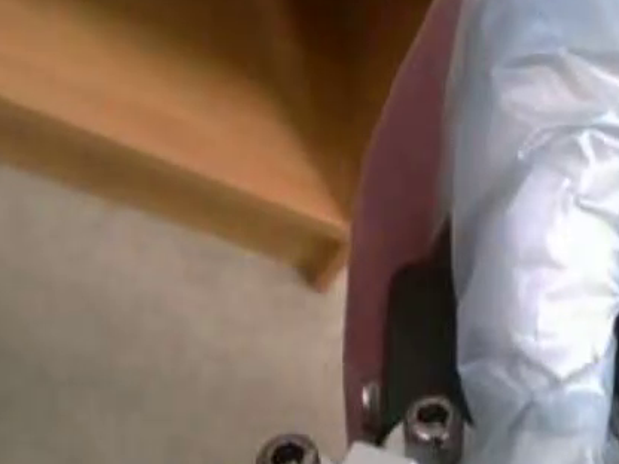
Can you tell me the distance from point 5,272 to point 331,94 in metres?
0.267

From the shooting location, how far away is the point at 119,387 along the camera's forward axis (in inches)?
19.99

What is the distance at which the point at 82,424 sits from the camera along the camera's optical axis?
19.19 inches

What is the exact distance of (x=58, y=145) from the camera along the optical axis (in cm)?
52.3

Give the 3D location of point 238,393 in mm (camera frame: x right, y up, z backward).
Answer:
(-50, -89, -549)

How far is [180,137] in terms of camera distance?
538mm

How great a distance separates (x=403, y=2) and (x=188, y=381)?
26.3cm

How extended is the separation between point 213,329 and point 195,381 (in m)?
0.035

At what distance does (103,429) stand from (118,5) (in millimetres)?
229

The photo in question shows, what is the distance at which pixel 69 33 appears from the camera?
0.528 m

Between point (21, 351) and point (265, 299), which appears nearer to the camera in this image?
point (21, 351)

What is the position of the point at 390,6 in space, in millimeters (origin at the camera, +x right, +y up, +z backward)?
(66, 134, -575)

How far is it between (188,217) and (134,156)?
66 mm

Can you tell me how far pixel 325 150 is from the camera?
0.596m

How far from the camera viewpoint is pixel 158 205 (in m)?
0.564

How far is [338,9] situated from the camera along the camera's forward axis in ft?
2.190

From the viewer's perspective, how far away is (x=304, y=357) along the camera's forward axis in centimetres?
58.8

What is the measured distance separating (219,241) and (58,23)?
16.3 centimetres

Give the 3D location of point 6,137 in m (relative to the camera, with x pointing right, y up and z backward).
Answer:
(-0.198, 0.047, -0.519)
